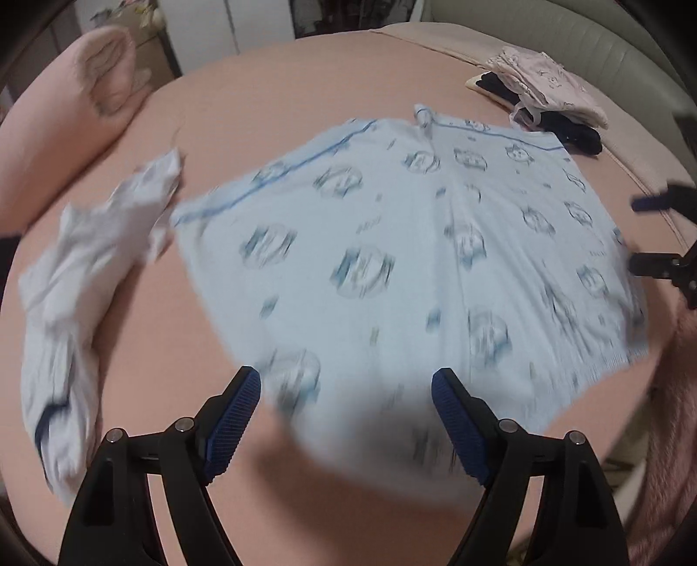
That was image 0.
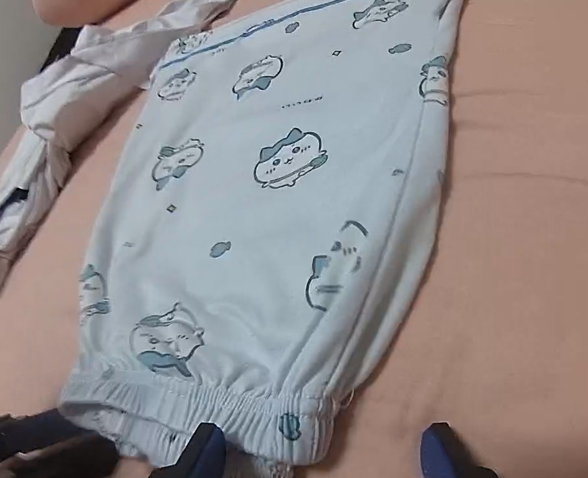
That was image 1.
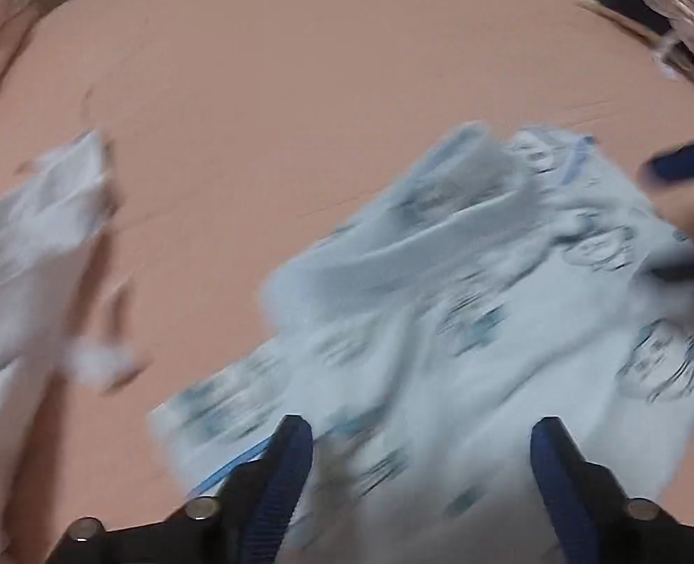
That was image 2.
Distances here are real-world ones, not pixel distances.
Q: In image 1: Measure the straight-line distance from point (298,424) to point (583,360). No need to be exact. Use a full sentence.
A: As the crow flies, point (298,424) to point (583,360) is 0.10 meters.
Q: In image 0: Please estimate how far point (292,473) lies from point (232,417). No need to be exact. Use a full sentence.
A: The vector from point (292,473) to point (232,417) has a length of 0.09 meters.
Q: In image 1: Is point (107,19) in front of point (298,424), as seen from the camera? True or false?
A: false
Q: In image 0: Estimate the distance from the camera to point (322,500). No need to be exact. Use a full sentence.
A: Point (322,500) is at a depth of 0.13 meters.
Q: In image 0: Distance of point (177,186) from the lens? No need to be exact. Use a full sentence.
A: The distance between the lens and point (177,186) is 0.27 meters.
